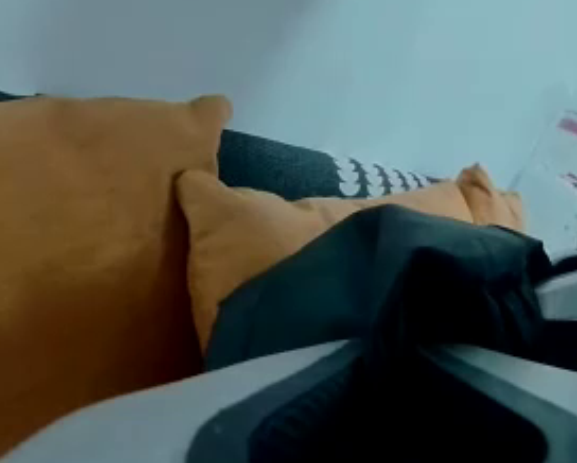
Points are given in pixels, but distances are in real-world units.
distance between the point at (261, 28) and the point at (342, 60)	0.13m
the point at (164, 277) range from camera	0.18m
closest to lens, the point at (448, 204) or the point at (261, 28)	the point at (261, 28)
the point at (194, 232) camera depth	0.18m
